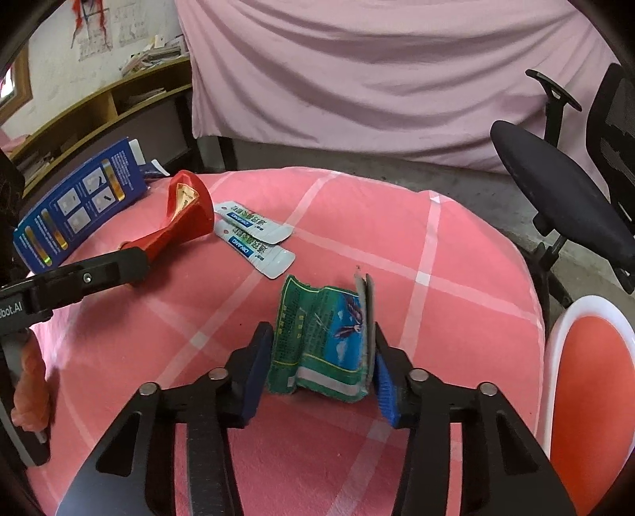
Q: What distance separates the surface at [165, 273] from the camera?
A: 6.0 in.
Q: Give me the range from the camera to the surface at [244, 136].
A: 36.7 in.
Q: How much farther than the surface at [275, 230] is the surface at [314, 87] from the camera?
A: 20.7 in.
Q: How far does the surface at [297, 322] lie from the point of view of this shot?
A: 4.8 in.
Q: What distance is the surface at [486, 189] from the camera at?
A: 30.5 in.
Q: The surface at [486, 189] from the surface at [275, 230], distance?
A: 38.5 in.
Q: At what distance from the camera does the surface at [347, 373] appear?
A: 4.1 in.
